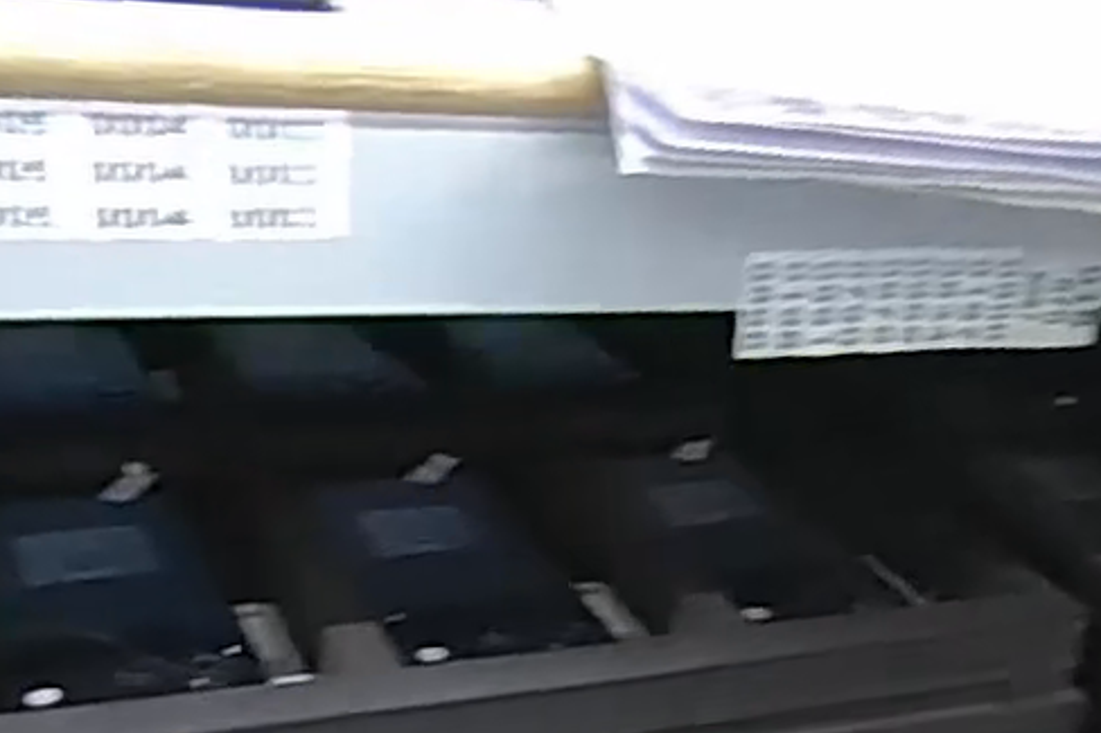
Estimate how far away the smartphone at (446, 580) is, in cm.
51.2
